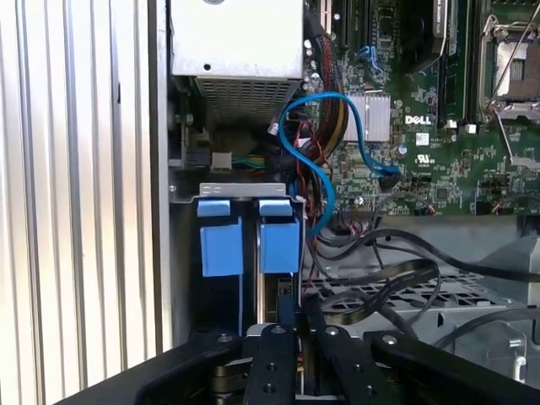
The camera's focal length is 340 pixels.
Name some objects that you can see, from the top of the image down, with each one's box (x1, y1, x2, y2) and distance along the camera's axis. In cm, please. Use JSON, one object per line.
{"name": "ribbed metal panel", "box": [0, 0, 156, 405], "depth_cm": 30.9}
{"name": "green computer motherboard", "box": [332, 0, 540, 215], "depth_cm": 32.8}
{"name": "metal CPU socket", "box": [481, 24, 540, 122], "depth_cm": 32.6}
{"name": "silver heatsink", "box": [197, 77, 300, 126], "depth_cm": 20.8}
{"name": "silver heatsink", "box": [343, 93, 392, 142], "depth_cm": 30.7}
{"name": "black cable", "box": [306, 170, 323, 215], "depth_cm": 24.5}
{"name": "black cable", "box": [371, 192, 435, 230], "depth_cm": 31.8}
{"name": "black cable", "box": [495, 194, 540, 213], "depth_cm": 33.8}
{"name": "blue plastic drive caddy", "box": [197, 199, 244, 277], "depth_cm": 17.2}
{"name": "blue plastic drive caddy", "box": [259, 199, 301, 273], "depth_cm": 17.4}
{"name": "black cable", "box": [316, 234, 357, 248], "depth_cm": 31.6}
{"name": "black cable", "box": [408, 270, 442, 326], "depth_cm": 25.1}
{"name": "black cable", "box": [434, 308, 540, 349], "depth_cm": 21.7}

